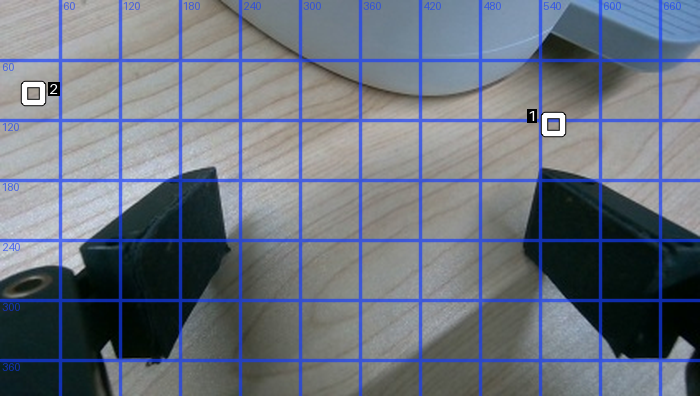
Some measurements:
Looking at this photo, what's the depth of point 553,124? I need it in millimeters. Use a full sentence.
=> Looking through the camera, point 553,124 is about 116 millimeters away.
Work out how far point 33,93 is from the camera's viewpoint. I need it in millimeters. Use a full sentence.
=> Point 33,93 appears at a camera distance of 120 millimeters.
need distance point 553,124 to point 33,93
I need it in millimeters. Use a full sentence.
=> From point 553,124 to point 33,93 it is 174 millimeters.
